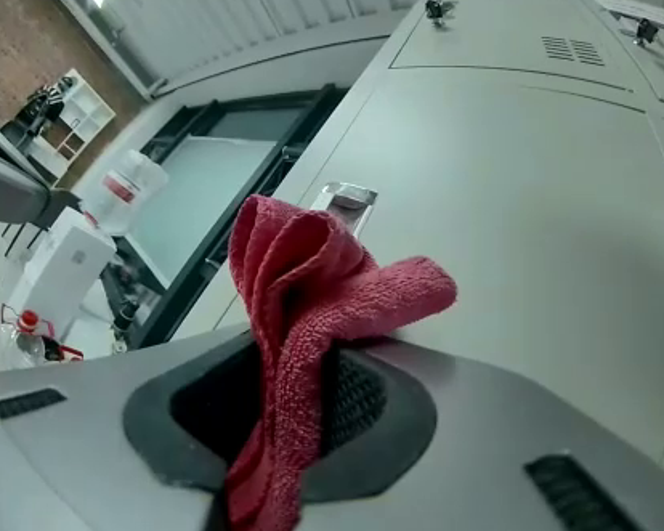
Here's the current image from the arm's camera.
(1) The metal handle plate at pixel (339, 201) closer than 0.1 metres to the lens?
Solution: No.
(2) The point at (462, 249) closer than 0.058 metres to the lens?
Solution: No.
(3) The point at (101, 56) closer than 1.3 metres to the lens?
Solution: No.
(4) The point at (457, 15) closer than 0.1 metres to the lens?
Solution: No.
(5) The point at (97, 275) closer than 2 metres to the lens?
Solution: Yes.
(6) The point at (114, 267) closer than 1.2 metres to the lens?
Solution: No.
